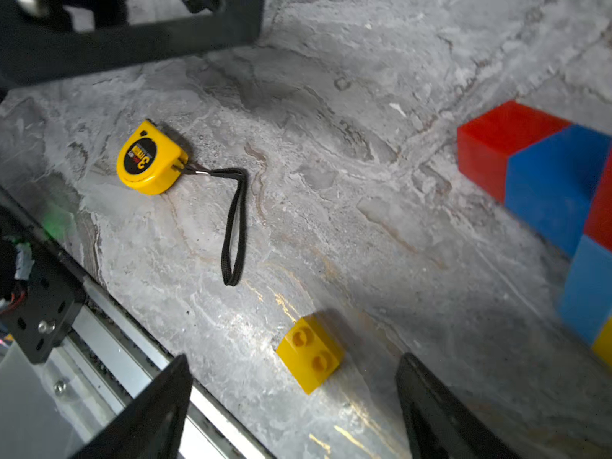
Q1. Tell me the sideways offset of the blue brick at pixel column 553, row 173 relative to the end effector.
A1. About 10.9 cm to the right.

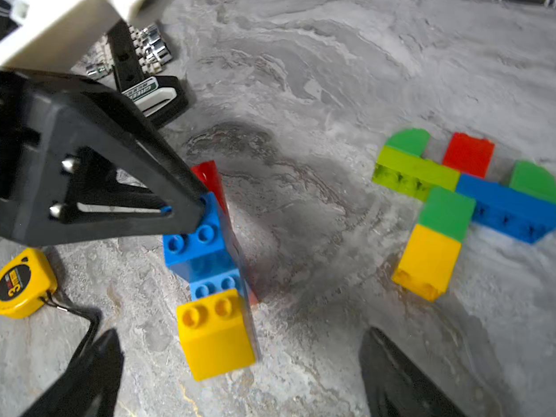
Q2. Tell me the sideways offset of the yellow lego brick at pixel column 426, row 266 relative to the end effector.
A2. About 13.3 cm to the right.

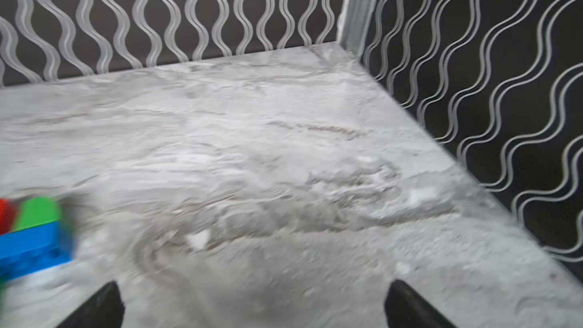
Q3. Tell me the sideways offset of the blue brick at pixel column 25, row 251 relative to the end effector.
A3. About 17.6 cm to the left.

